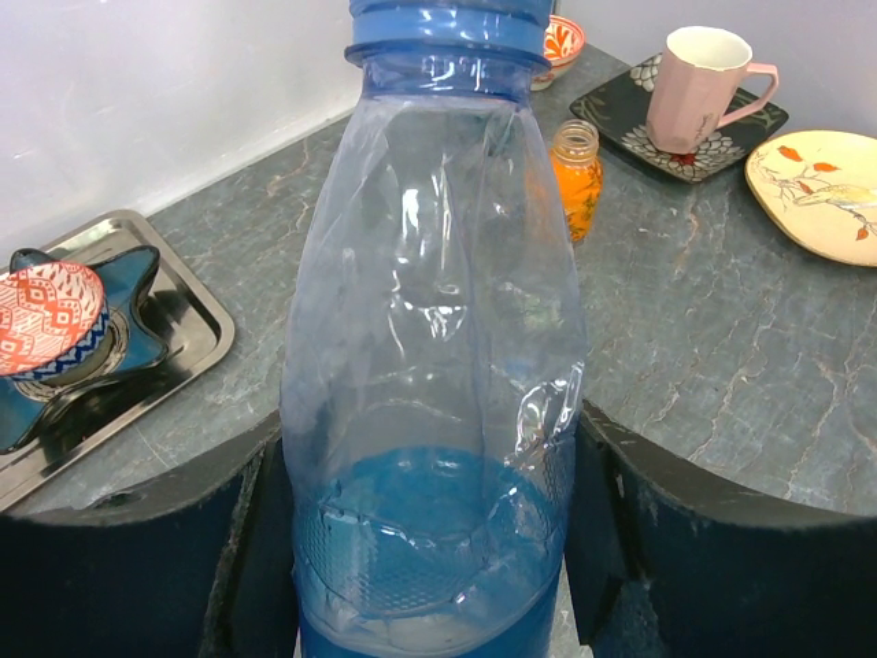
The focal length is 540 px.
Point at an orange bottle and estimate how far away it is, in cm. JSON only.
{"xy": [577, 165], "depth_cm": 48.4}
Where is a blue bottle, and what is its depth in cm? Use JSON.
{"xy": [433, 369], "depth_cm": 8.5}
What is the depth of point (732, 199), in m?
0.585
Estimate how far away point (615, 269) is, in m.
0.537
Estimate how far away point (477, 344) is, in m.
0.087
